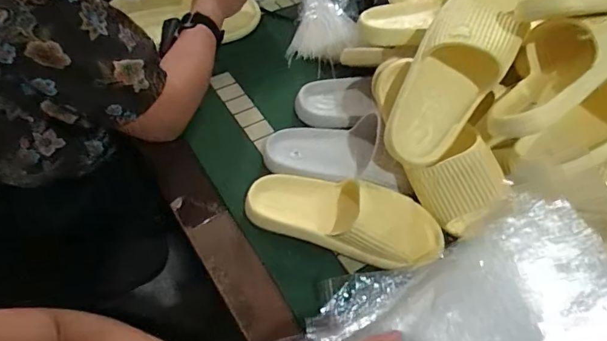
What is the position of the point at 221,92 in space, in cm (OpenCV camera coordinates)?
(-12.8, -12.2, 69.7)

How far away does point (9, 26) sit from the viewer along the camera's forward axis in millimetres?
420

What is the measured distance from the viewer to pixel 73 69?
18.28 inches

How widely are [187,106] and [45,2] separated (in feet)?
0.683

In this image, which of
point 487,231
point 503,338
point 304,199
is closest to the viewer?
point 503,338

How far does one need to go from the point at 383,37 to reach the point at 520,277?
344 mm

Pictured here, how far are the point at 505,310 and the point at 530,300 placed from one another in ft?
0.097

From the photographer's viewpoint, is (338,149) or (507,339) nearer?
(507,339)

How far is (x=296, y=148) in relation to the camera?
62.7 centimetres

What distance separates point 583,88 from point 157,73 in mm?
476

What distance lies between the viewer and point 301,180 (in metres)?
0.596

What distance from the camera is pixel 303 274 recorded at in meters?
0.526

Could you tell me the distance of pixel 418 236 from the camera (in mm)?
539

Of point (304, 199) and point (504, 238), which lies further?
point (304, 199)

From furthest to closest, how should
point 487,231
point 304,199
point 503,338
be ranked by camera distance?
point 304,199 → point 487,231 → point 503,338

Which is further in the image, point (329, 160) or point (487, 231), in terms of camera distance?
point (329, 160)

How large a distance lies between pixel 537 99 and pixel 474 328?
262mm

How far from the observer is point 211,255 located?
0.544 metres

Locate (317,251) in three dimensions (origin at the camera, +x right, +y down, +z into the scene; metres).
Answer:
(0.017, 0.098, 0.544)

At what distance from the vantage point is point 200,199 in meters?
0.590

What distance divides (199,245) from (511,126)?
38.5 centimetres

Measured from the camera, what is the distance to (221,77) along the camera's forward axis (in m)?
0.715

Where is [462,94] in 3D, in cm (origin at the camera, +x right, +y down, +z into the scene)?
(18.6, -8.9, 52.2)
